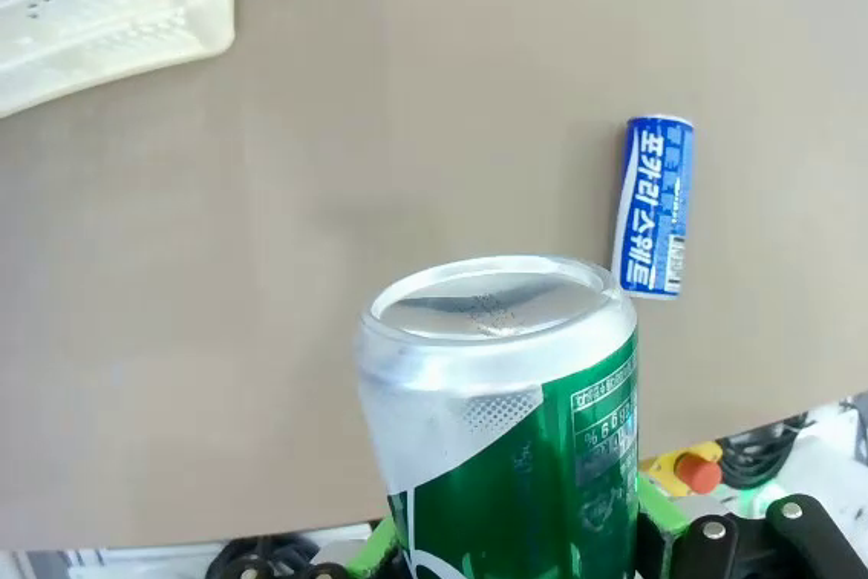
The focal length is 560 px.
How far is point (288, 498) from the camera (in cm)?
39.3
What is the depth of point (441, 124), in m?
0.380
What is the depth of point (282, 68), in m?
0.345
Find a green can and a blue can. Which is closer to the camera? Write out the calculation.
Green can: at (513, 466), depth ≈ 9.2 cm
Blue can: at (654, 206), depth ≈ 38.0 cm
Depths: 9.2 < 38.0
Answer: green can
